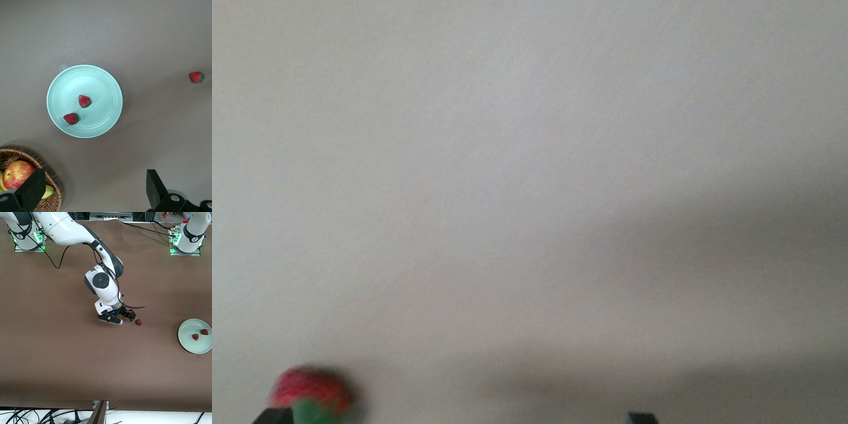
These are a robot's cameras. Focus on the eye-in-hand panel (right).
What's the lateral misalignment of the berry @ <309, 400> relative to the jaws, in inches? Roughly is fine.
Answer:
From here, 3 inches to the left.
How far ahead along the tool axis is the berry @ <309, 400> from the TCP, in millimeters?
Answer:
Around 66 millimeters forward.
